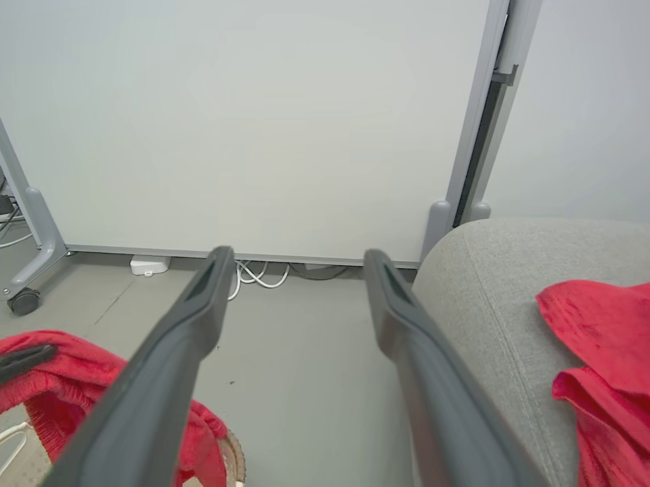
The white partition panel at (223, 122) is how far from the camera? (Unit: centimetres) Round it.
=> 62 cm
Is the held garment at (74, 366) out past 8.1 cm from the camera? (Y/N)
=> Y
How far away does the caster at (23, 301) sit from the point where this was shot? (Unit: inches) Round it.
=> 27 in
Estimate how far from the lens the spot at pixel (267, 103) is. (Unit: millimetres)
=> 603 mm
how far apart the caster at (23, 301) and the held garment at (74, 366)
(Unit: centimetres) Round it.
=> 73 cm
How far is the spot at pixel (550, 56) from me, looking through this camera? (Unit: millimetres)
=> 540 mm
